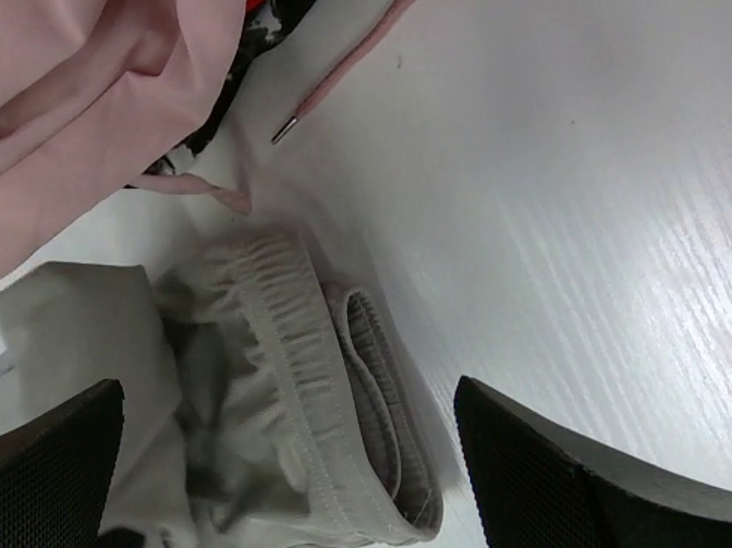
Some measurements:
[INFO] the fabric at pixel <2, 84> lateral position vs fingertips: left by 7 cm
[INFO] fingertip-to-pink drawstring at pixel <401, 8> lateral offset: right by 5 cm
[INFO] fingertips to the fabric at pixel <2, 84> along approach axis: 6 cm
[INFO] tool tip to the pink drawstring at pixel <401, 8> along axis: 16 cm
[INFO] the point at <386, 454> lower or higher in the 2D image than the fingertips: lower
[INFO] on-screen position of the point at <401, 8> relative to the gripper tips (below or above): above
